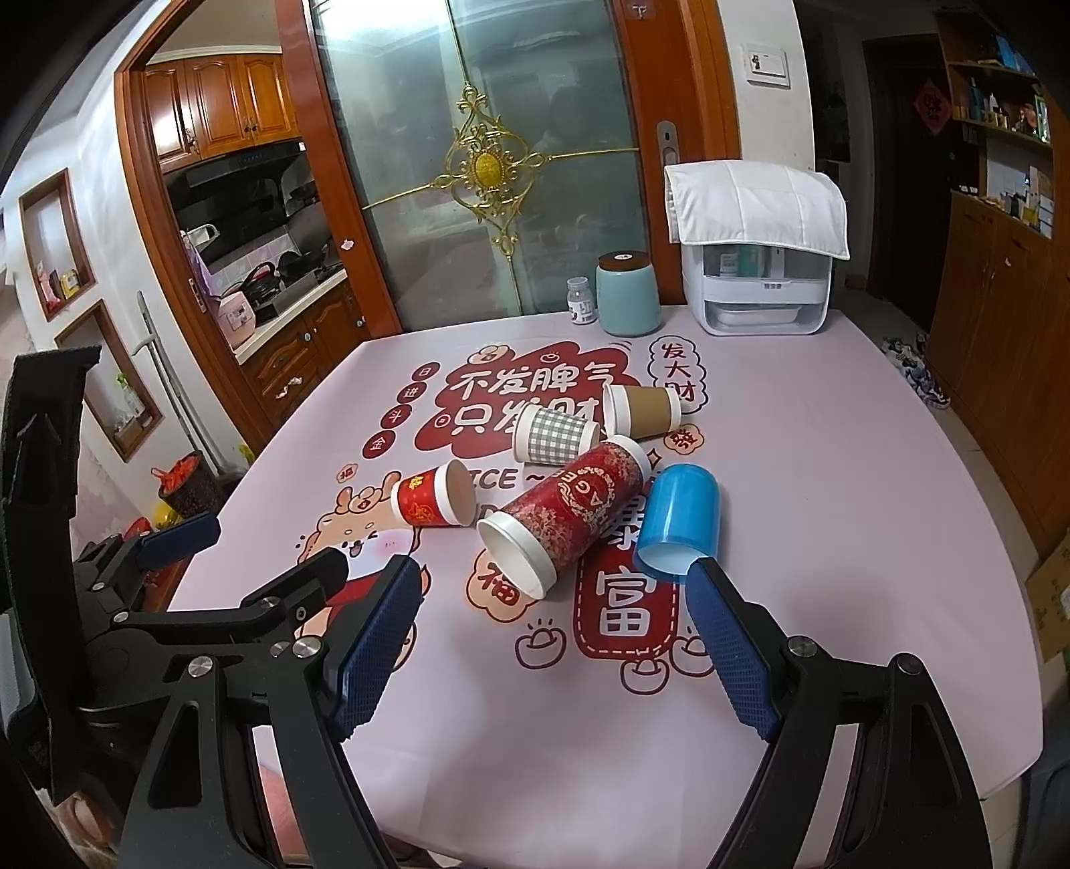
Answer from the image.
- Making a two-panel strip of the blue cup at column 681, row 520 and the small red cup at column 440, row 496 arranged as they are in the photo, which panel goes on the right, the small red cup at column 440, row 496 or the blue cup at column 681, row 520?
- The blue cup
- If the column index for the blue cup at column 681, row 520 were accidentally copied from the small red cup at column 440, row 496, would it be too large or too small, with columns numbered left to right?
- Too small
